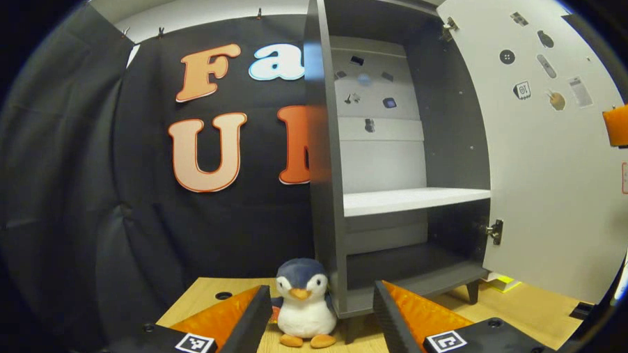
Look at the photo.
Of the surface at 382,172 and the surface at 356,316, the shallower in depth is the surface at 356,316.
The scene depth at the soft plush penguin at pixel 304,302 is 38 cm.
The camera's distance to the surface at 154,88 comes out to 74 cm.
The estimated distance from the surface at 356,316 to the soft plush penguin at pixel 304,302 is 11 cm.
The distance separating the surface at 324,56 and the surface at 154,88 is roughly 87 cm.
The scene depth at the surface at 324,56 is 33 cm.
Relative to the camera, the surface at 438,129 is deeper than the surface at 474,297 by 19 cm.
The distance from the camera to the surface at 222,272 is 75 cm.
